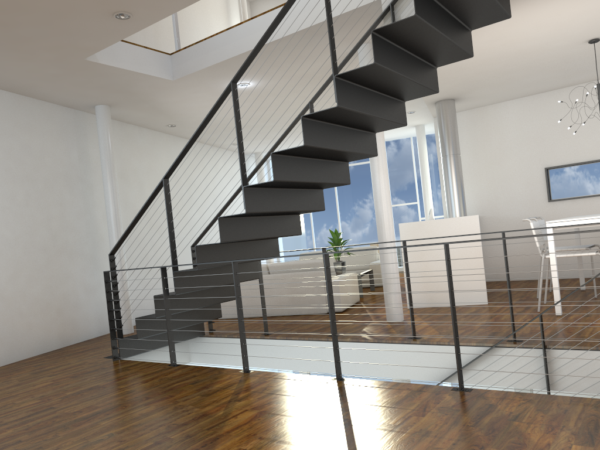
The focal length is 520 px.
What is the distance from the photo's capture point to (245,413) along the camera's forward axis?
8.10 feet

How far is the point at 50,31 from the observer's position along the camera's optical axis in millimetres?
3579

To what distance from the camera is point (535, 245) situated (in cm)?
626

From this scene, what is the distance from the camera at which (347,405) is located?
2.43 m

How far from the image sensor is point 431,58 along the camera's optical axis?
3231 mm

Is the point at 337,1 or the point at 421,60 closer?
the point at 421,60

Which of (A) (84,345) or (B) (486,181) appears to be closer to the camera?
(A) (84,345)

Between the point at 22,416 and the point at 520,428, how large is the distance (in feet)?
8.20

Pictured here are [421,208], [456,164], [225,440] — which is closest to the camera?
[225,440]

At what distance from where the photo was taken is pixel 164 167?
6923mm

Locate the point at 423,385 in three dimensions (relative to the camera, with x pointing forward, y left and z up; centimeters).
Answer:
(262, -62, -74)

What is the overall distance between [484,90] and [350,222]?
4475 millimetres

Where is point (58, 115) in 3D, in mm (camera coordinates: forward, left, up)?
(5245, 2435, 1241)

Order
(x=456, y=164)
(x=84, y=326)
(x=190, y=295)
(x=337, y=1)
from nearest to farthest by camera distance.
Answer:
(x=337, y=1)
(x=190, y=295)
(x=84, y=326)
(x=456, y=164)

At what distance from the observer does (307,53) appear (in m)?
4.53

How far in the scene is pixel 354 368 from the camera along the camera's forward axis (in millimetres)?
3932

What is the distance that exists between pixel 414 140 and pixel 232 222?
261 inches

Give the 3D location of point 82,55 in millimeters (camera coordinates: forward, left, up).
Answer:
(4058, 1696, 1431)

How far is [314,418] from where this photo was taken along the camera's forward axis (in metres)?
2.30

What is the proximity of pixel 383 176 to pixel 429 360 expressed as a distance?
1.64 m

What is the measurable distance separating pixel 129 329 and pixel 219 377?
257 centimetres

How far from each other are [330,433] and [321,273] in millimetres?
3250

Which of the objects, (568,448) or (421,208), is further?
(421,208)
